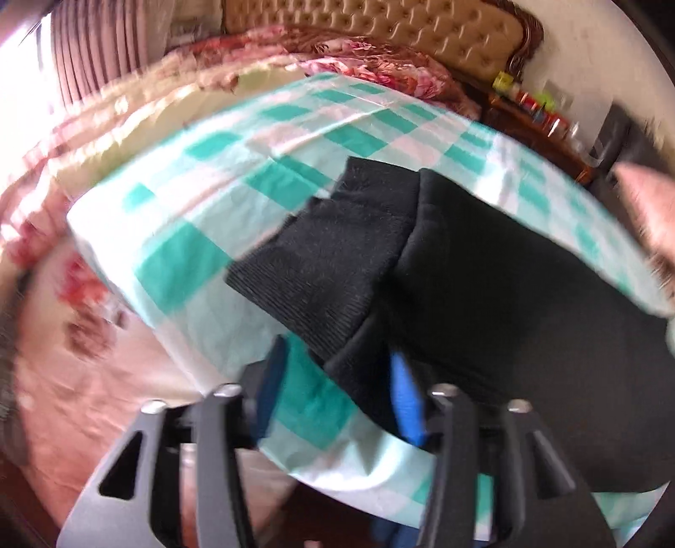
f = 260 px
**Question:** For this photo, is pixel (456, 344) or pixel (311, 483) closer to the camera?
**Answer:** pixel (311, 483)

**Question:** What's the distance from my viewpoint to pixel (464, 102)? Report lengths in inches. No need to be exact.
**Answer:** 34

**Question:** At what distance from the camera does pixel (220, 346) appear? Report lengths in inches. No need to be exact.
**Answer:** 6

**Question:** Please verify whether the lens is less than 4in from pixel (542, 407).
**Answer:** no

